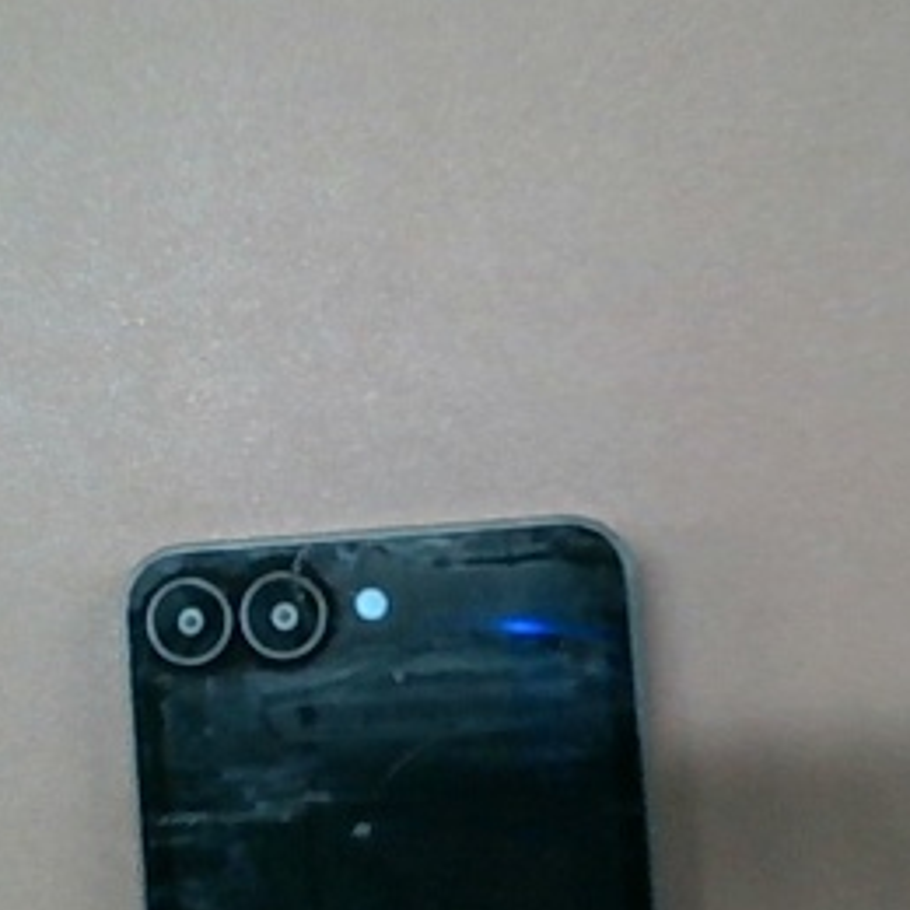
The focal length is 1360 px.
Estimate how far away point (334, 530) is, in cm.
20.4
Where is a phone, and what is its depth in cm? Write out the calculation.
Location: (390, 722)
Opposite edges: (145, 840), (644, 808)
Apparent size = √((644 - 145)² + (840 - 808)²) = 500 px
True size ≈ 7.1 cm
Distance from the camera = focal length · true size / apparent size = 1360 · 7.1 / 500 = 19.3 cm
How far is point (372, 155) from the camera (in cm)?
20.4
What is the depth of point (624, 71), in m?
0.203
